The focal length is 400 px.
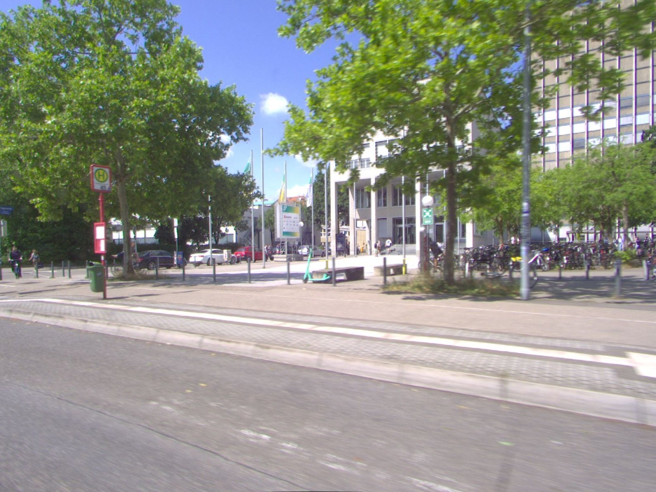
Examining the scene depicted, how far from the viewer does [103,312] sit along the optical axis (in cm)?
799

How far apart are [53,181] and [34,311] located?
39.4 feet

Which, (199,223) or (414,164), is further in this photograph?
(199,223)

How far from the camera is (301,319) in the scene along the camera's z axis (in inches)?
270

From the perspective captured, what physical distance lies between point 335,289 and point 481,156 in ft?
15.9

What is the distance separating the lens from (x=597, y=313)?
712cm

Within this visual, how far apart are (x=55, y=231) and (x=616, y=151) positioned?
41.8 metres

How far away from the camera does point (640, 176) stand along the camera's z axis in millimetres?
18311

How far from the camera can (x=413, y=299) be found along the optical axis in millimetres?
8816

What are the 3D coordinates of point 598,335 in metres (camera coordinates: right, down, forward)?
(3.64, 1.16, 5.57)

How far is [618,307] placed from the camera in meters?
7.58

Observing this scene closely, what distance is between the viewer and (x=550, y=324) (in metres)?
6.28

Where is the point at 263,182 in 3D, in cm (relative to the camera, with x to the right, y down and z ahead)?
(-487, -458, 2991)

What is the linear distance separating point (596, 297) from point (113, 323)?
1017 cm

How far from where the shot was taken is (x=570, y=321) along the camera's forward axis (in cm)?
641

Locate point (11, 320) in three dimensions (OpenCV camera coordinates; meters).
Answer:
(-6.70, 1.51, 8.22)

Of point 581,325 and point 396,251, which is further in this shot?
point 396,251

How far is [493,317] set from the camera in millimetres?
6801

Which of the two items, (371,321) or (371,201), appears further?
(371,201)

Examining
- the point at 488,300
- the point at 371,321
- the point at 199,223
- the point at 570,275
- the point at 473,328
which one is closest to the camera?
the point at 473,328

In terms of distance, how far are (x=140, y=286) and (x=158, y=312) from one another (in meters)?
5.68

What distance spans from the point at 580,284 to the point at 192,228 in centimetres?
5073

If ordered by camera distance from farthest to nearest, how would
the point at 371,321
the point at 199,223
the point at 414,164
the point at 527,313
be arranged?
1. the point at 199,223
2. the point at 414,164
3. the point at 527,313
4. the point at 371,321
